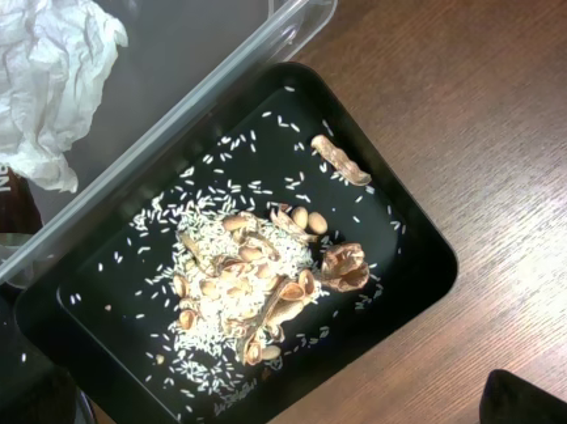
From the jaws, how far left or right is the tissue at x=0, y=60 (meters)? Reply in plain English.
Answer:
The sideways correction needed to align the end effector with the tissue at x=0, y=60 is 0.157 m to the left.
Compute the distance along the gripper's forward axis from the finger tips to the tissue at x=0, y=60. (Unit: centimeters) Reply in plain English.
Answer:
Along where the gripper points, the separation between its tips and the tissue at x=0, y=60 is 18.5 cm.
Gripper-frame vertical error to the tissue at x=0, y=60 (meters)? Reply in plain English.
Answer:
For the arm to point straight at the tissue at x=0, y=60, its up/down shift in the end effector's frame is 0.061 m up.
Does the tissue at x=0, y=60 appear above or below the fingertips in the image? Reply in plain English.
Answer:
In the image, the tissue at x=0, y=60 is above the fingertips.
